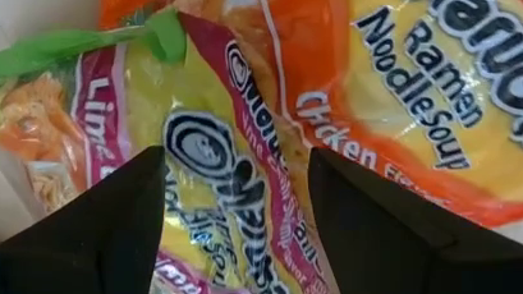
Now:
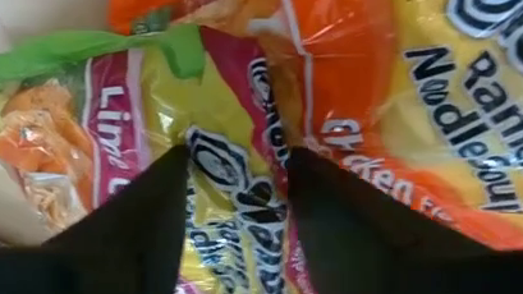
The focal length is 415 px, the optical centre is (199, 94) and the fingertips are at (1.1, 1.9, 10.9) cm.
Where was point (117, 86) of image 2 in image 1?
[103, 78]
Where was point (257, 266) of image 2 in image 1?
[243, 243]
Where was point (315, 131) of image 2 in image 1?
[289, 106]
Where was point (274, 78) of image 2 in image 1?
[249, 57]
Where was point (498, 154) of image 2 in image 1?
[442, 108]
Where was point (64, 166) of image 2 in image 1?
[59, 155]
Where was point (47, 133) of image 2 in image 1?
[42, 124]
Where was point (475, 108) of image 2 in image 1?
[419, 68]
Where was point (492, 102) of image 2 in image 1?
[432, 63]
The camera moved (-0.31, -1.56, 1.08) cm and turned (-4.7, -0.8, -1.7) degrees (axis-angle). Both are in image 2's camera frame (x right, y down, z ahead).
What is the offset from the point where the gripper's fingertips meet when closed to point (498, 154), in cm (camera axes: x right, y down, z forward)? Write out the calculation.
Same point in image 1: (442, 108)
Lens distortion: small
Without the rotation = (442, 108) rotated by (4.7, 0.8, 1.7) degrees = (450, 81)
Disparity in y = 81 - 154 = -73 px
Pixels from centre = 81 - 94 = -13 px
Depth = (focal length × move down - pixels from centre × move ahead) / disparity = (415 × (-1.56) - (-13) × 1.08) / (-73) = (-647.4 - (-14.04)) / (-73) = -633.36 / (-73) = 8.7 cm
Right of the camera = (x - centre x) × depth / focal length = (498 - 199) × 8.7 / 415 = 6.3 cm
Down from the camera = (y - centre y) × depth / focal length = (154 - 94) × 8.7 / 415 = 1.3 cm
From the fingertips = (right, down, depth) - fingertips = (6.3, 1.3, 8.7) - (1.1, 1.9, 10.9) = (5.2, -0.6, -2.2) cm
If I closed now, would that point be between the fingertips? no
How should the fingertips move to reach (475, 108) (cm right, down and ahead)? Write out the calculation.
Same point in image 1: (419, 68)
Lens distortion: small
Without the rotation = (419, 68) rotated by (4.7, 0.8, 1.7) degrees = (429, 40)
Disparity in y = 40 - 108 = -68 px
Pixels from centre = 40 - 94 = -54 px
Depth = (focal length × move down - pixels from centre × move ahead) / disparity = (415 × (-1.56) - (-54) × 1.08) / (-68) = (-647.4 - (-58.32)) / (-68) = -589.08 / (-68) = 8.7 cm
Right of the camera = (x - centre x) × depth / focal length = (475 - 199) × 8.7 / 415 = 5.8 cm
Down from the camera = (y - centre y) × depth / focal length = (108 - 94) × 8.7 / 415 = 0.3 cm
From the fingertips = (right, down, depth) - fingertips = (5.8, 0.3, 8.7) - (1.1, 1.9, 10.9) = (4.7, -1.6, -2.2) cm
If I closed now, would that point be between the fingertips? no
